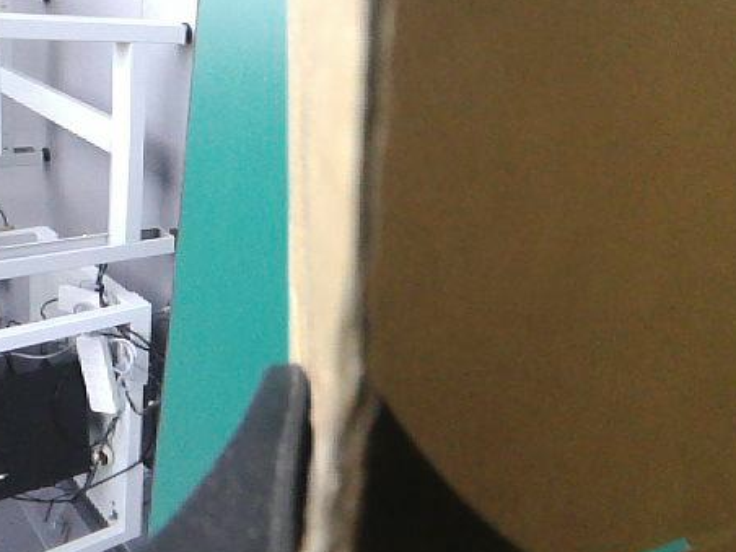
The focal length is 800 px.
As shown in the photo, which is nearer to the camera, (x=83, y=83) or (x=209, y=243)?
(x=209, y=243)

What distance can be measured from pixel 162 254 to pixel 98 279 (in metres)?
0.234

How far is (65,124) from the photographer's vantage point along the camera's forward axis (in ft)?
7.626

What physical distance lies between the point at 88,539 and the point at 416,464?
252.9cm

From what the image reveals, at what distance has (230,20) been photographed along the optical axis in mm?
463

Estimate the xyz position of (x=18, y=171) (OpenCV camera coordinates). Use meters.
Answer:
(-1.331, -0.396, 2.976)

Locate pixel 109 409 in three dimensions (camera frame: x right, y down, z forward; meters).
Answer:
(-0.715, 0.370, 2.229)

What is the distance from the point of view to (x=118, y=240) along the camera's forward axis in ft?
7.122

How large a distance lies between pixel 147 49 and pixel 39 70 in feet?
2.629

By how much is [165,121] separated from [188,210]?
1.661 m

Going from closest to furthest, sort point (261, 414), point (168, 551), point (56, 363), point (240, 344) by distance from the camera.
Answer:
point (168, 551) < point (261, 414) < point (240, 344) < point (56, 363)

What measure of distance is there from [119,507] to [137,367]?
42.8 centimetres

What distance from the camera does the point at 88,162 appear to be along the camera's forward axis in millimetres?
2491

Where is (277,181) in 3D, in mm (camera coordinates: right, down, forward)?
(-51, -54, 451)

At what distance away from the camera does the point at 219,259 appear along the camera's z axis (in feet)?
1.680

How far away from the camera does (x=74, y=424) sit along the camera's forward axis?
234.9 centimetres

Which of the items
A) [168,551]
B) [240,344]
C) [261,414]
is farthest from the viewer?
[240,344]

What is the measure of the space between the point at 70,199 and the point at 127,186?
2.094ft

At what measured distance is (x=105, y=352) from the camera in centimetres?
220.0

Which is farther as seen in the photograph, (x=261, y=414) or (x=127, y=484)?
(x=127, y=484)

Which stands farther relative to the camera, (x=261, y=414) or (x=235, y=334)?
(x=235, y=334)

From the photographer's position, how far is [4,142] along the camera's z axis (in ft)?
9.715

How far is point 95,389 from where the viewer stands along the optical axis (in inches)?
88.68
